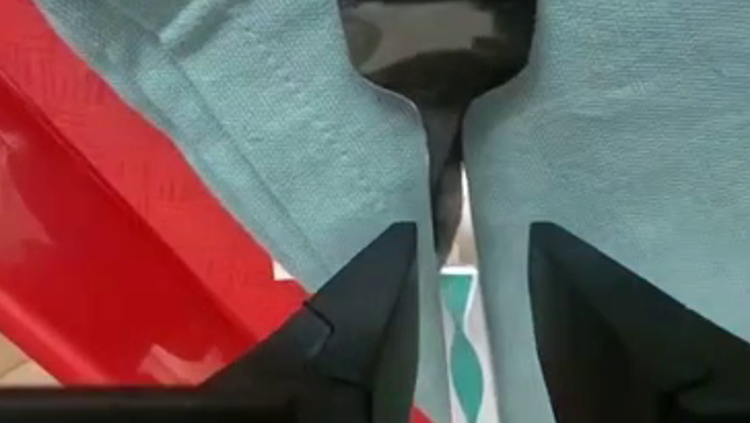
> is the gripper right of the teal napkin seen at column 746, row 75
no
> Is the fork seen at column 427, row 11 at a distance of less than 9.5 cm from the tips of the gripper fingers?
yes
